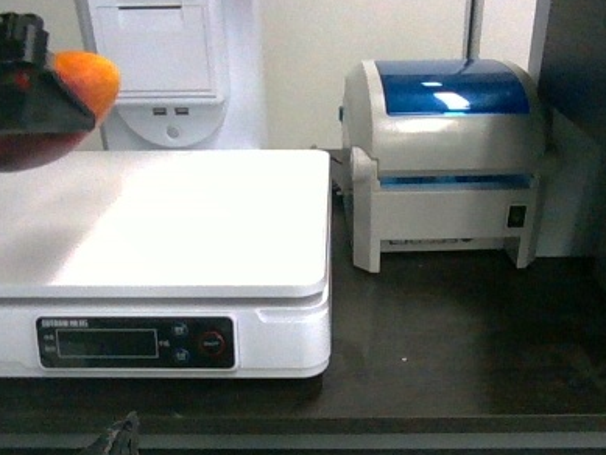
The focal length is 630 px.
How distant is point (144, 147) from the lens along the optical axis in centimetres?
73.4

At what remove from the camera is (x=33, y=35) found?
1.013 ft

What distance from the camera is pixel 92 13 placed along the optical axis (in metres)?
0.65

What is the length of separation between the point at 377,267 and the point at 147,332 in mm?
256

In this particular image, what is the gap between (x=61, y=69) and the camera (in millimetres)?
341

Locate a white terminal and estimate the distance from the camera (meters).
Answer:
(170, 33), 0.648 meters

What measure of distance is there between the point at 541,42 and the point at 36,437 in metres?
0.53

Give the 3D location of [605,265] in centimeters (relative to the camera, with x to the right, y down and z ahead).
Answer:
(26.8, 3.4, 54.8)

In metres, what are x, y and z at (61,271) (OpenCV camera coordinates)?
(-0.158, 0.030, 0.420)

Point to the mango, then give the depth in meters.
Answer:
(88, 80), 0.357 meters

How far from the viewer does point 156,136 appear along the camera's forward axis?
0.72 m

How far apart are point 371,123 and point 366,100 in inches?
1.24

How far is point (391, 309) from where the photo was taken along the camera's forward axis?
0.54 metres

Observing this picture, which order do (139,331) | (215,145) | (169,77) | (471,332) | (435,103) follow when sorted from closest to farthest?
(139,331) → (471,332) → (435,103) → (169,77) → (215,145)

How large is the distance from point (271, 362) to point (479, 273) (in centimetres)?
26.1

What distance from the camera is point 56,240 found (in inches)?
18.27

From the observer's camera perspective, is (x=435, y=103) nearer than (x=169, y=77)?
Yes

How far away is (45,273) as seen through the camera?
42.1cm
